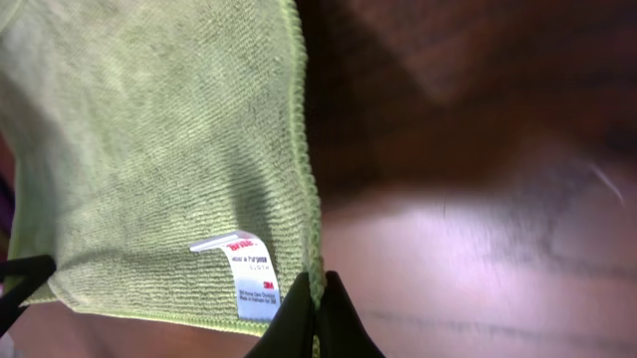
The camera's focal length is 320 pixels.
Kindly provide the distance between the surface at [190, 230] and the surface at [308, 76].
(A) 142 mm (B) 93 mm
B
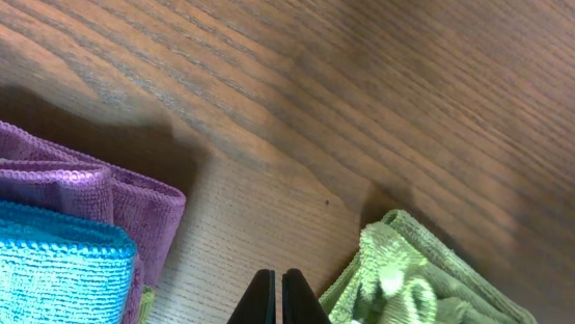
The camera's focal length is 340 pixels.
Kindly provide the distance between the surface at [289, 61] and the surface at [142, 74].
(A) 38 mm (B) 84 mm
B
